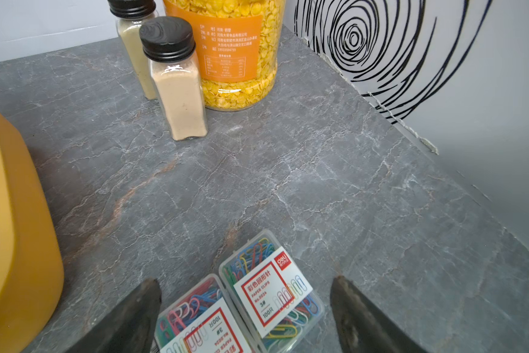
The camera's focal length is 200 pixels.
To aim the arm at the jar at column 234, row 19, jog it 0.5 in to the left and 4.7 in up.
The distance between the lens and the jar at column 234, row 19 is 7.1 in.
